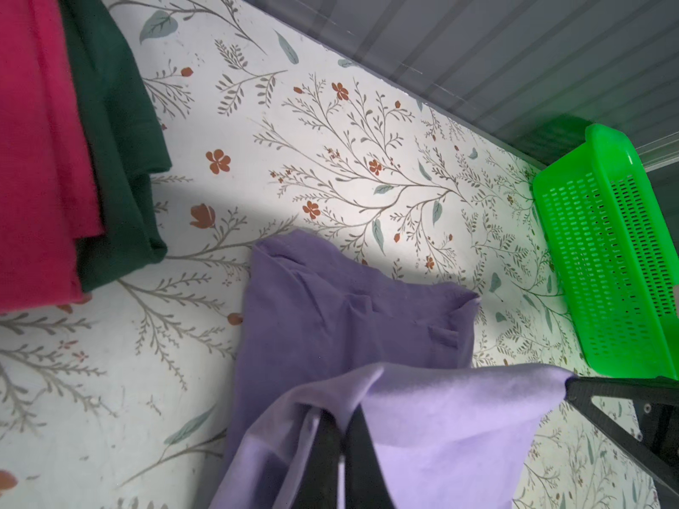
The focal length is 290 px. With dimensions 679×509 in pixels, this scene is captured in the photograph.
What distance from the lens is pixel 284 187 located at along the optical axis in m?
0.22

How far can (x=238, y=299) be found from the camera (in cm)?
18.5

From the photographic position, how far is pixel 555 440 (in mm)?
348

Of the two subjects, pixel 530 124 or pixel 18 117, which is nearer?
pixel 18 117

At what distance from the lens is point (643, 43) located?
33.2cm

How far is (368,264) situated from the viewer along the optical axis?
0.820 feet

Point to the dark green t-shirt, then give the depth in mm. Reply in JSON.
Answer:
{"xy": [118, 153], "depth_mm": 128}

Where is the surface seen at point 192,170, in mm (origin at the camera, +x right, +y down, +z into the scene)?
(-96, -51, 187)

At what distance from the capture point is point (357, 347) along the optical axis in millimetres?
211

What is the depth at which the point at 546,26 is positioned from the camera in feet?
1.01

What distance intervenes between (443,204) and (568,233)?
0.24m

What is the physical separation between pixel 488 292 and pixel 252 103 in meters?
0.31

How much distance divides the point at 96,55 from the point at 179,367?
15.1 cm

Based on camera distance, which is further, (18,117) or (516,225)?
(516,225)

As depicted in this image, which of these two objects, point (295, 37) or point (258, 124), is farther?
point (295, 37)

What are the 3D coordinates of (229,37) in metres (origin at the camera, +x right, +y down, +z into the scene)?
(-0.086, -0.159, 0.224)

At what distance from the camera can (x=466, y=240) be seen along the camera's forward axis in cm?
33.8

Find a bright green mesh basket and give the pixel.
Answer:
(612, 255)

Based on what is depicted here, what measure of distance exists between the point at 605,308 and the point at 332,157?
43.2 centimetres
